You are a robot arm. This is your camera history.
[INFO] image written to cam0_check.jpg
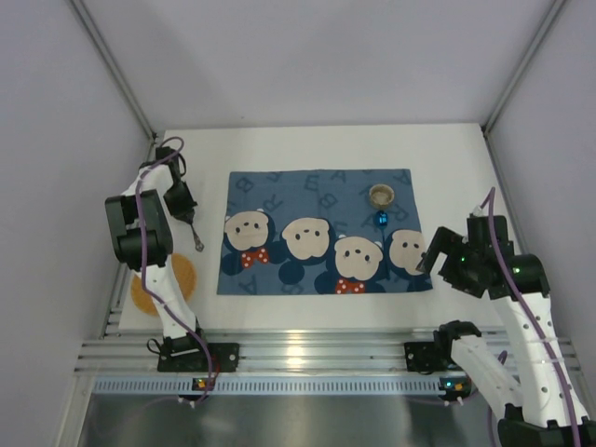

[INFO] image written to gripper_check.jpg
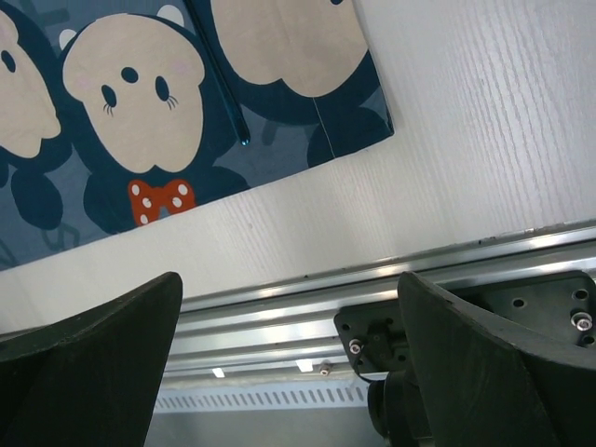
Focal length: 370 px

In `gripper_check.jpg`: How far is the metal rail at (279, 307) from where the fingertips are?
21.3 centimetres

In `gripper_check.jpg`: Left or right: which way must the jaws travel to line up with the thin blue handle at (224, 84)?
left

